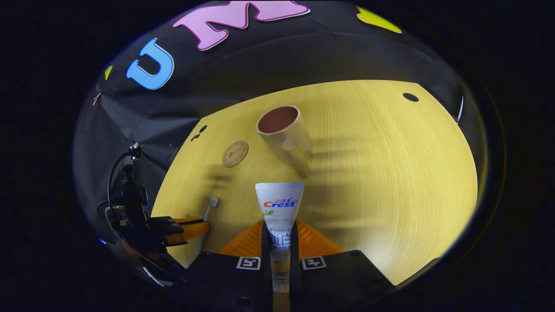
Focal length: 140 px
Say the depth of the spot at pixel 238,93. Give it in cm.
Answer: 51.3 cm
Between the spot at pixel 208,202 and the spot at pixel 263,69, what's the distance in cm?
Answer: 49.2 cm
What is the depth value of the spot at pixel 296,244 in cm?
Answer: 9.3 cm
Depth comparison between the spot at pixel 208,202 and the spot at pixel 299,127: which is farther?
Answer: the spot at pixel 208,202
